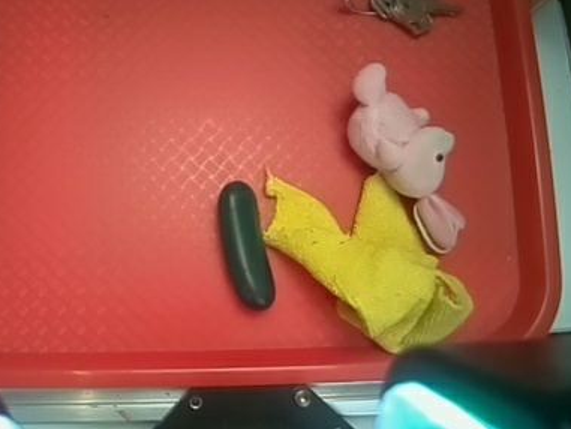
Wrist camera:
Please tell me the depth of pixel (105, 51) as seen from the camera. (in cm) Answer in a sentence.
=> The depth of pixel (105, 51) is 30.4 centimeters.
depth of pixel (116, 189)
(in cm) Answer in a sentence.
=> The camera sees pixel (116, 189) at a depth of 29.1 centimeters.
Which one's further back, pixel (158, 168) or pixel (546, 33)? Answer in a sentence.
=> Of the pair pixel (158, 168) and pixel (546, 33), the one farther out is pixel (546, 33).
